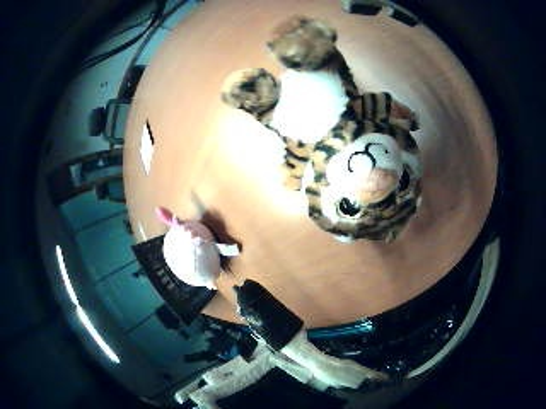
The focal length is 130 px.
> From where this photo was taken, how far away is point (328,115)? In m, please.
0.065 m
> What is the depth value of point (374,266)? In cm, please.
12.2 cm
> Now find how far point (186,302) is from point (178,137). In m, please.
0.397 m
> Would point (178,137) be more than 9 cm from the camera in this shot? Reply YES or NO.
YES
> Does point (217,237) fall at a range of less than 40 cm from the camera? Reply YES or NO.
YES
